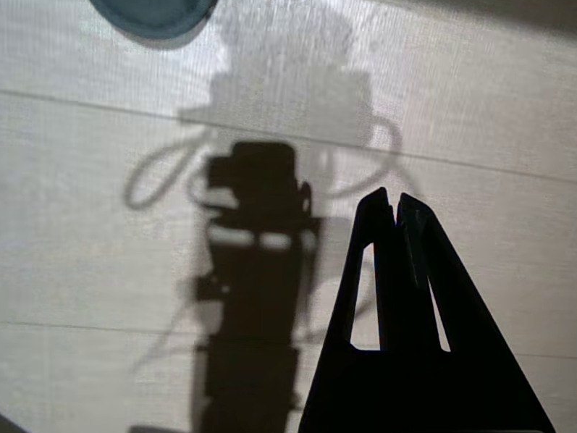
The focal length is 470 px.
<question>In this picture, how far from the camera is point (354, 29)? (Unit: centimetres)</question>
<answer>approximately 36.0 cm</answer>
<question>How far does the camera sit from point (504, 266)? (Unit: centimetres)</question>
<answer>approximately 43.3 cm</answer>
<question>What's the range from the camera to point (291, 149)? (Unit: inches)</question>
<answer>approximately 15.4 in</answer>
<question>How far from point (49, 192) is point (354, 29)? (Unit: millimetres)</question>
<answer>approximately 270 mm</answer>
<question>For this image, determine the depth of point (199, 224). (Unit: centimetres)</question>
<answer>approximately 40.9 cm</answer>
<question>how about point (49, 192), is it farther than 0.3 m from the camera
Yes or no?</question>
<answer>yes</answer>
